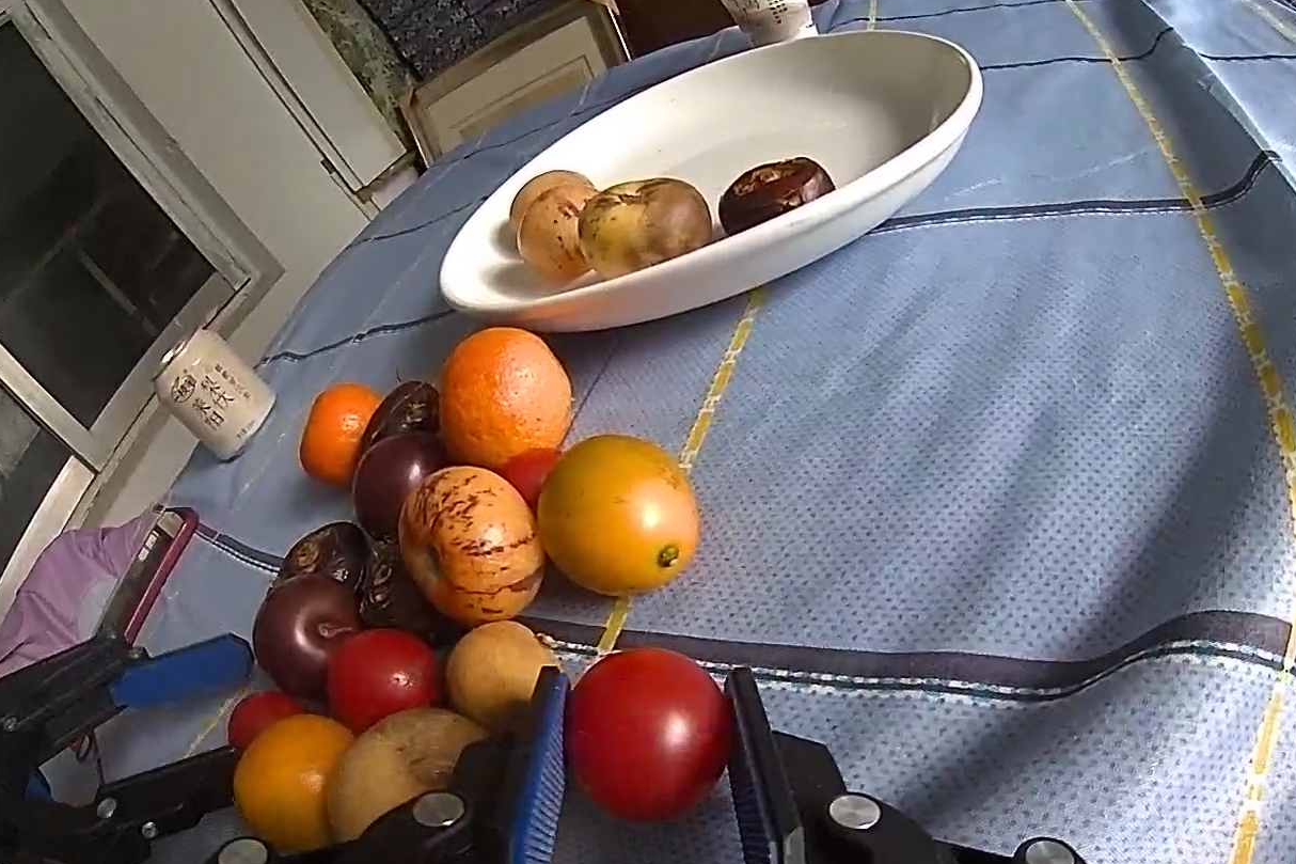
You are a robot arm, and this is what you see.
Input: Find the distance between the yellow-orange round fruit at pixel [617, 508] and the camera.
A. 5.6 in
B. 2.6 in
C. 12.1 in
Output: A. 5.6 in
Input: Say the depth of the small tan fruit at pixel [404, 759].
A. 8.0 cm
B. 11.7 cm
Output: B. 11.7 cm
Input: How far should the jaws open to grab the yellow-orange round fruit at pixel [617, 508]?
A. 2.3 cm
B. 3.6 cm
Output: B. 3.6 cm
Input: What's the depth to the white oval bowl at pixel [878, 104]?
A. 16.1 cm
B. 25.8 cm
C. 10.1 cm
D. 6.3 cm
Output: B. 25.8 cm
